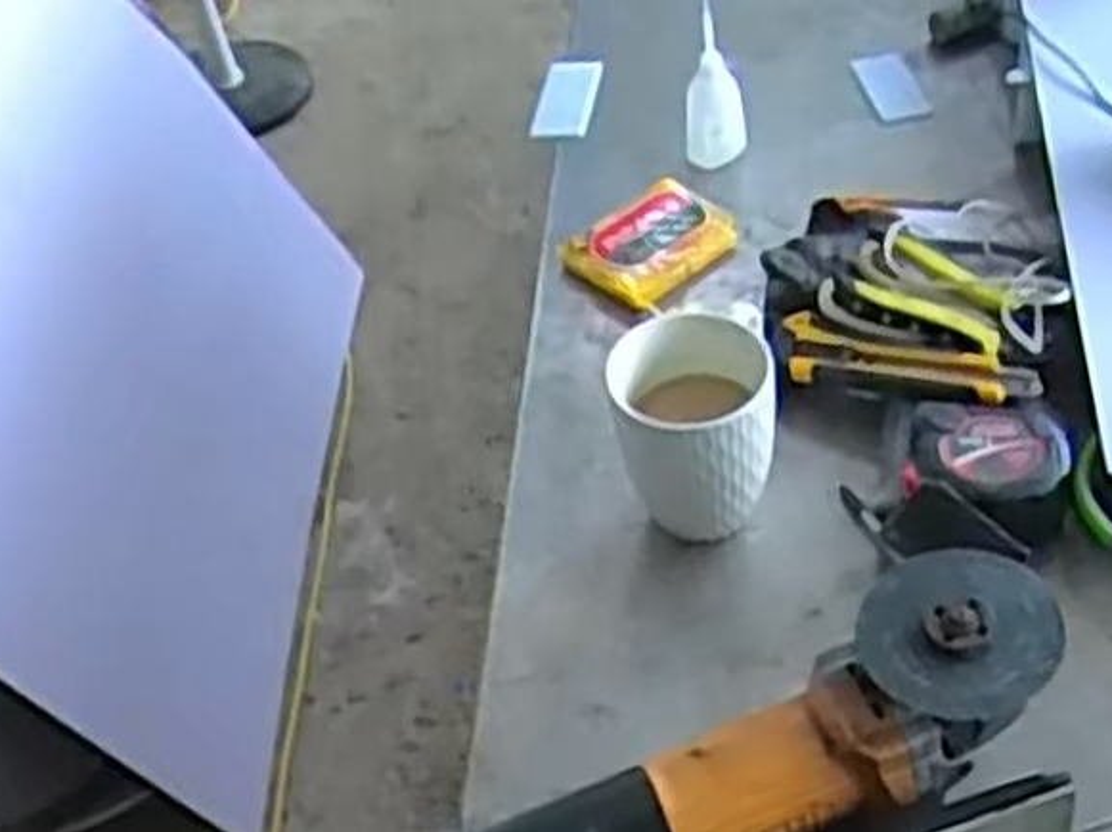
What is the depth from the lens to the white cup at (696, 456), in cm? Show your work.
Edge pixels: (690, 306), (690, 542)
True size across the view ≈ 12.4 cm
Size in pixels = 542 - 306 = 236 px
Focal length ≈ 1540 px
Depth = focal length * true size / size in pixels = 1540 * 12.4 / 236 = 80.9 cm
